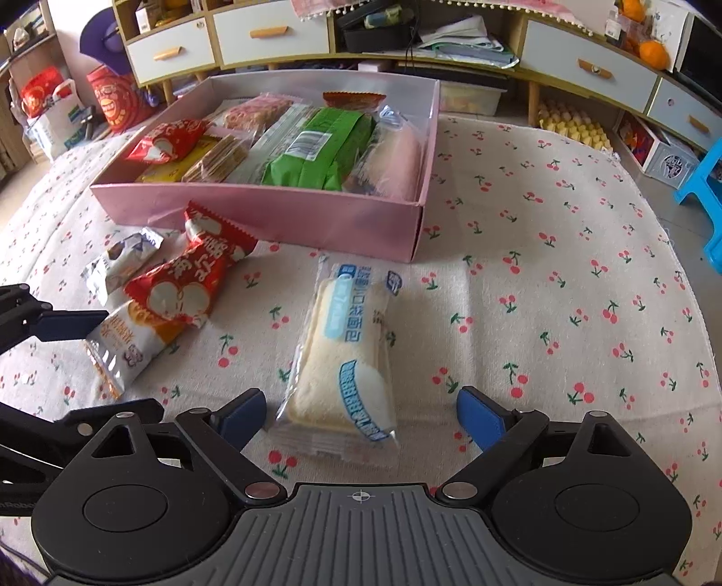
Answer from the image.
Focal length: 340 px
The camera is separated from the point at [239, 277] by 0.193 metres.
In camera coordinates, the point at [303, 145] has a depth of 0.183 metres.
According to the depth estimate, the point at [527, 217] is 0.217 metres from the camera.
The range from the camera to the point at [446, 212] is 0.218 metres.
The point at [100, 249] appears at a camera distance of 0.209 metres.
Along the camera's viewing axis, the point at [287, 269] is 0.196 metres out.
